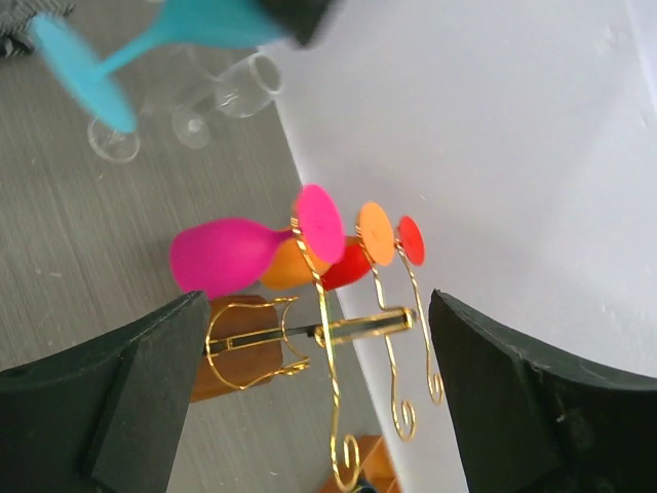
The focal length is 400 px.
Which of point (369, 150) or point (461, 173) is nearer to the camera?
point (461, 173)

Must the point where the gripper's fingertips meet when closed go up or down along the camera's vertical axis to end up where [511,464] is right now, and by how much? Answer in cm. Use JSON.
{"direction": "down", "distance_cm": 2.8}

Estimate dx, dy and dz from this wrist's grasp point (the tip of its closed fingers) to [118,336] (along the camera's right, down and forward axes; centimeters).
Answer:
(-4.8, 0.3, -5.1)

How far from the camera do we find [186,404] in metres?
0.127

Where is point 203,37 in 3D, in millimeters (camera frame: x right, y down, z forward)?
(-69, -123, 230)

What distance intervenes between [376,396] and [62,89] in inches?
30.46

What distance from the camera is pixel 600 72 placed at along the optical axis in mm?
569

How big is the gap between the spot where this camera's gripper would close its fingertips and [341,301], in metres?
0.721

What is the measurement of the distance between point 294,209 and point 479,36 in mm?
509

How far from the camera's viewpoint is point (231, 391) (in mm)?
578

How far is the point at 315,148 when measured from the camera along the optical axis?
843 millimetres

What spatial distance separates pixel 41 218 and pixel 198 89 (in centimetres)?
22.7

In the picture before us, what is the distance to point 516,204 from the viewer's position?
663 mm

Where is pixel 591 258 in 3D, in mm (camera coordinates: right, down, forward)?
(417, 11, 620)

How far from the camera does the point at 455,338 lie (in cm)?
12.0

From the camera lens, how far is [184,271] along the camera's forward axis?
1.356ft

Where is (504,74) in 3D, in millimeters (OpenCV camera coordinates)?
(287, -280, 633)

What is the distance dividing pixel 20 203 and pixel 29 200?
0.010m

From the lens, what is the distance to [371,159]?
78.3 centimetres

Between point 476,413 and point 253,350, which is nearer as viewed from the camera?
point 476,413

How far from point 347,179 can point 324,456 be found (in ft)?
1.707

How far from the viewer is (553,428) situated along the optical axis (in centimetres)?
7.0

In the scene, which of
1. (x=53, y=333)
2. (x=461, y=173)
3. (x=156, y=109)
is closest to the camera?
(x=53, y=333)

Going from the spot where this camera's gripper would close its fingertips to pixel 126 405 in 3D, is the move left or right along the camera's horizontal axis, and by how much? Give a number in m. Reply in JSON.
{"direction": "left", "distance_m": 0.041}

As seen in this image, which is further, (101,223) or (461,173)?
(461,173)

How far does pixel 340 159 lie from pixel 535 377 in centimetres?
77.1

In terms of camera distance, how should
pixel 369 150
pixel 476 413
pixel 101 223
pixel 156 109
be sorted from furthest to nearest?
pixel 369 150 → pixel 156 109 → pixel 101 223 → pixel 476 413
